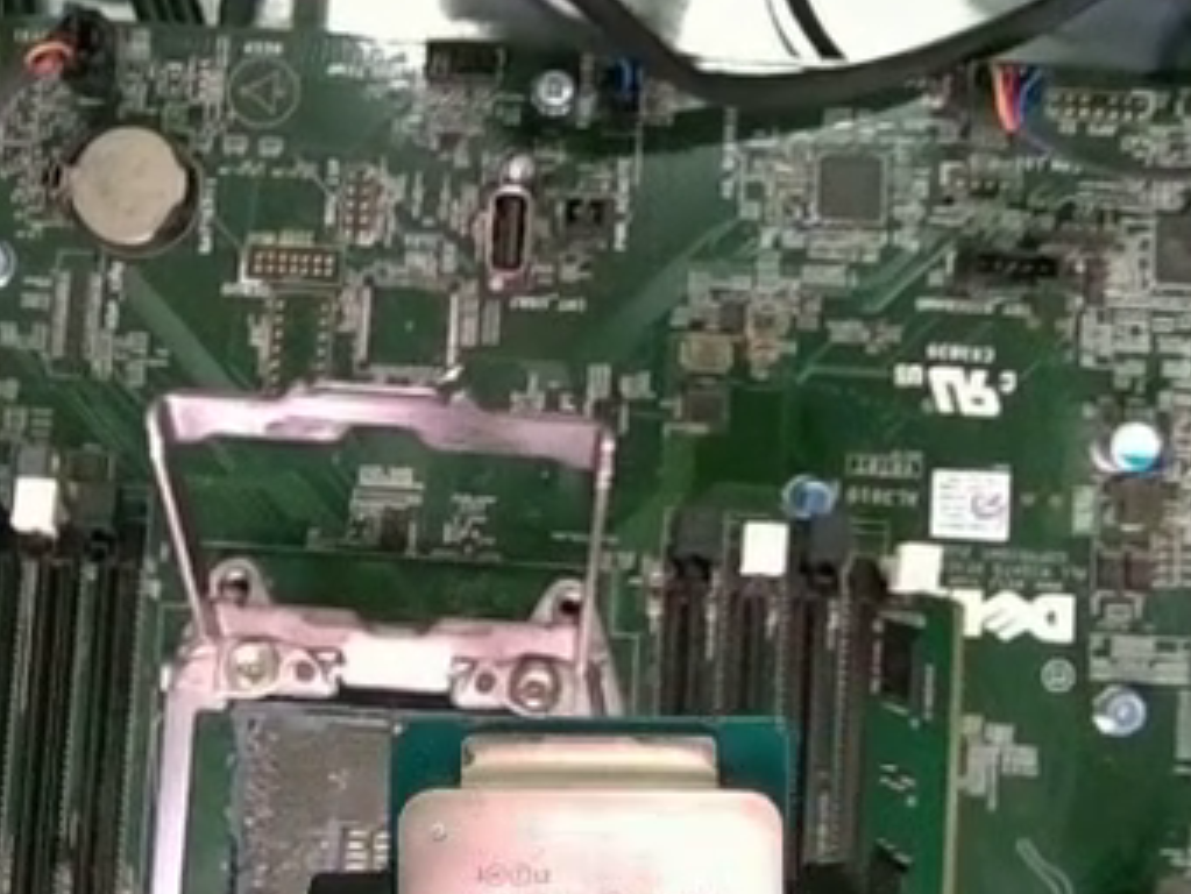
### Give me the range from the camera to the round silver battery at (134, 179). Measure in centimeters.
I'd say 23.3 centimeters.

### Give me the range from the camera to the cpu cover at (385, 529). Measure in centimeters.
I'd say 23.4 centimeters.

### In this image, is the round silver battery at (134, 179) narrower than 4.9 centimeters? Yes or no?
yes

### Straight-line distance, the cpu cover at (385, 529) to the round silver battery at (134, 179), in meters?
It comes to 0.072 meters.

